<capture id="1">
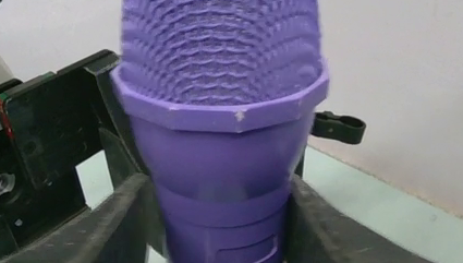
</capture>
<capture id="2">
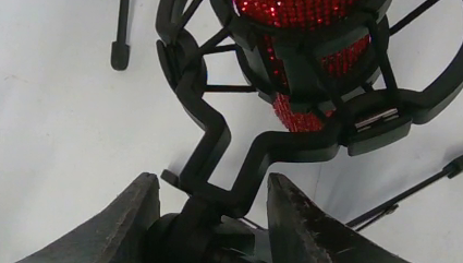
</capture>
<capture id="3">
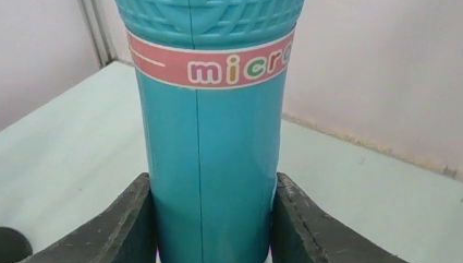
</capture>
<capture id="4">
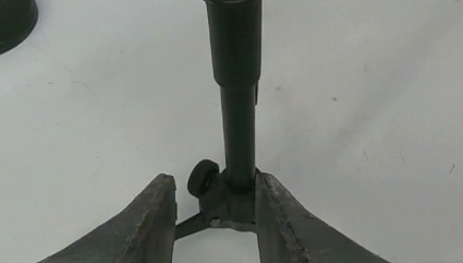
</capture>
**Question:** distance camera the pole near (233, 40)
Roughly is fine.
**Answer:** 16 centimetres

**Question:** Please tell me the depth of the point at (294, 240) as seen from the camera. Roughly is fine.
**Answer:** 9 centimetres

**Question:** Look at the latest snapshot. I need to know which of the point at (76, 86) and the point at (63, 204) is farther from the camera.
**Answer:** the point at (76, 86)

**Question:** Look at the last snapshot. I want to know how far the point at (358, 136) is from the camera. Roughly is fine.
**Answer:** 37 centimetres

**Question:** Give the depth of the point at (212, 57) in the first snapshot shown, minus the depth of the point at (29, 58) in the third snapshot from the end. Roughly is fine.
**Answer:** -32 centimetres

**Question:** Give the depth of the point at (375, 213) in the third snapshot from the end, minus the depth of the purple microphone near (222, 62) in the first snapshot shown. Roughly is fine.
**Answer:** 19 centimetres

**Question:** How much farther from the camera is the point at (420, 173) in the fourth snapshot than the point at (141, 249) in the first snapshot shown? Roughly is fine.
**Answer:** 23 centimetres

